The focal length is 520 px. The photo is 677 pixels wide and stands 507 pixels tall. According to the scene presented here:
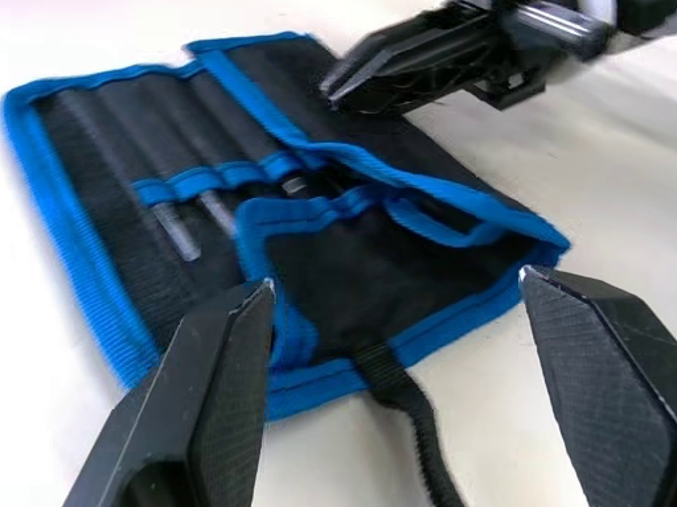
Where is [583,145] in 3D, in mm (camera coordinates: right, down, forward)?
(128, -56, 265)

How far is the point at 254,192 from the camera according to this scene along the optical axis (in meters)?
0.183

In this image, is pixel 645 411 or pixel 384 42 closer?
pixel 645 411

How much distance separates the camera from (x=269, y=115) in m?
0.208

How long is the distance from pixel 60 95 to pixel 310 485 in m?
0.168

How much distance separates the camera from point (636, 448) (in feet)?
0.211

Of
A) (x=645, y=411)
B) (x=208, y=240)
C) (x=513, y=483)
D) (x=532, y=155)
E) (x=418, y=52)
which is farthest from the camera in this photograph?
(x=532, y=155)

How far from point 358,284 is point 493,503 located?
0.072 m

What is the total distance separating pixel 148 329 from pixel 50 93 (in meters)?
0.113

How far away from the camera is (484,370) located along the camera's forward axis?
0.519ft

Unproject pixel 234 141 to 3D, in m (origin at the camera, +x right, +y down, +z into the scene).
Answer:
(-0.040, -0.043, 0.199)

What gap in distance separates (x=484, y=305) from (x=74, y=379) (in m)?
0.124

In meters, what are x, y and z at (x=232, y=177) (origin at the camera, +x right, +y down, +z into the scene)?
(-0.037, -0.027, 0.183)

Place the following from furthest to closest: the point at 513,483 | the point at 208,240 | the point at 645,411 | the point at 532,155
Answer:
the point at 532,155
the point at 208,240
the point at 513,483
the point at 645,411

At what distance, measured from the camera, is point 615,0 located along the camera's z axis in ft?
0.689

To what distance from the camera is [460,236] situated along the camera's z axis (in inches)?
7.13

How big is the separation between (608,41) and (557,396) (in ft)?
0.499

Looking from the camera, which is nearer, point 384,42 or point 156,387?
point 156,387

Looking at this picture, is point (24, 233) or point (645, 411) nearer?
point (645, 411)

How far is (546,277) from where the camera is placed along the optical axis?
92 millimetres

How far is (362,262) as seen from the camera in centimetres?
17.2

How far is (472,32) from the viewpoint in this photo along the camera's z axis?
204 mm

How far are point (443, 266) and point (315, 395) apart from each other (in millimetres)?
67
